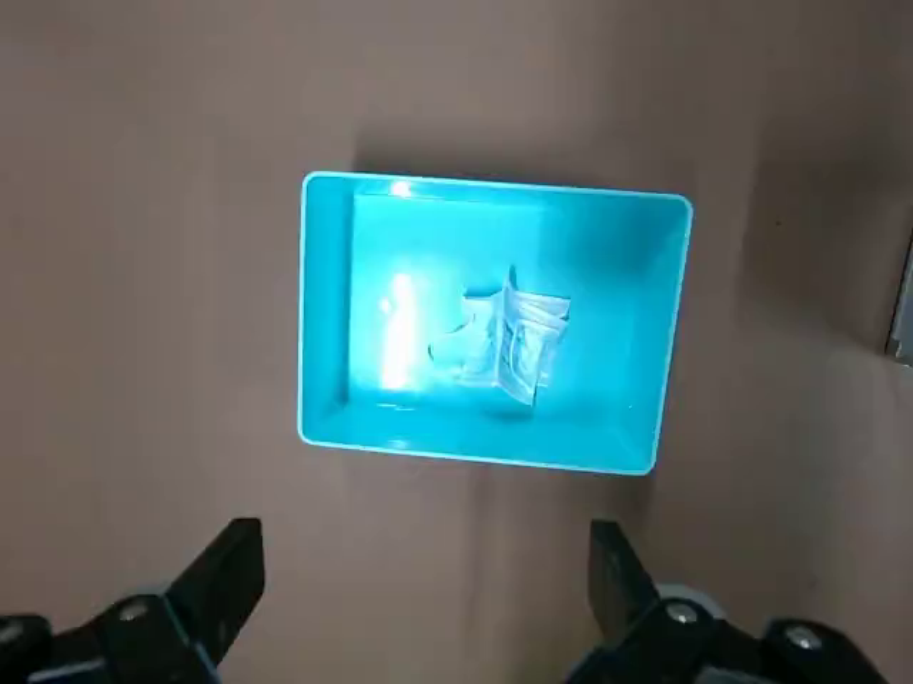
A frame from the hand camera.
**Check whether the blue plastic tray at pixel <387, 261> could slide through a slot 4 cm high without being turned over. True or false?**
False

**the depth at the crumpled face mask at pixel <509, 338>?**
57.1 cm

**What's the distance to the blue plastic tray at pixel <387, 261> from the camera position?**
57.3 cm

